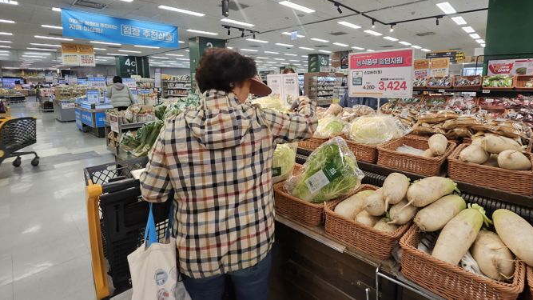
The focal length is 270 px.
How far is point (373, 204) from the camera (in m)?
1.181
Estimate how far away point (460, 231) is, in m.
0.968
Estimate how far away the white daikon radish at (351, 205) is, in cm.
128.4
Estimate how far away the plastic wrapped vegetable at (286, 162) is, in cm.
159.2
